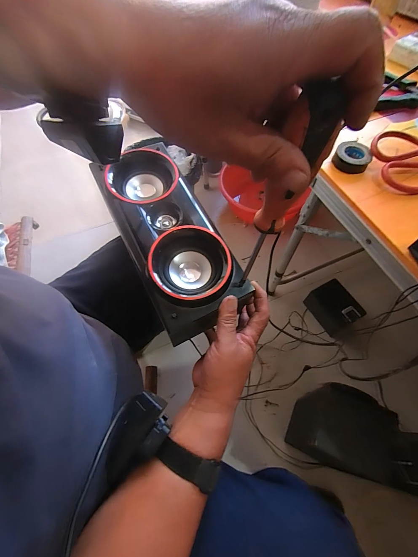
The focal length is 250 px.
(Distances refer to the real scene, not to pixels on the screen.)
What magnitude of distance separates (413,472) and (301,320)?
16.18 inches

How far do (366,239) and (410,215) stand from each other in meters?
0.06

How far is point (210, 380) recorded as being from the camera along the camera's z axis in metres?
0.27

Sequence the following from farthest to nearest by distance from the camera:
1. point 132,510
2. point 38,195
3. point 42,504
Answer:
point 38,195 > point 132,510 > point 42,504

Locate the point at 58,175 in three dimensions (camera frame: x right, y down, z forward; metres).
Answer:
(-0.813, -0.555, 1.343)

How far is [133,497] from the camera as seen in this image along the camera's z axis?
0.23 metres

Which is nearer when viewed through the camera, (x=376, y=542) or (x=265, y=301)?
(x=265, y=301)

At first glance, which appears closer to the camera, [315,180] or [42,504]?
[42,504]

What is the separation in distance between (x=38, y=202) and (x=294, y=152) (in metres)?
1.47

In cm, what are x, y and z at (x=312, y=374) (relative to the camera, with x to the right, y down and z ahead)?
(30.3, 28.2, 72.8)

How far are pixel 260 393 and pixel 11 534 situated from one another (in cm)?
62.6

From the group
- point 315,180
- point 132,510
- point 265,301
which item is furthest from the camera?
point 315,180

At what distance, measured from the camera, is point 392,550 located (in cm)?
55.8

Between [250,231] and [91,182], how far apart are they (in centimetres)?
90.0

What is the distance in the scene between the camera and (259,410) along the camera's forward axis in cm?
70.6

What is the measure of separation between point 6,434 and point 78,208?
52.27 inches

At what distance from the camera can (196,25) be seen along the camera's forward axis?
4.48 inches

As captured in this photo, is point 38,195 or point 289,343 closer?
point 289,343

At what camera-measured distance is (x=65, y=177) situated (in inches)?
52.71

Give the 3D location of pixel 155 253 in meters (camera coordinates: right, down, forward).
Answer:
(-0.066, -0.031, 0.306)

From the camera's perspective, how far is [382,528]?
575 mm

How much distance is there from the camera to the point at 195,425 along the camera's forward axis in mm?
260

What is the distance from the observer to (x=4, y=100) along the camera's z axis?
204mm
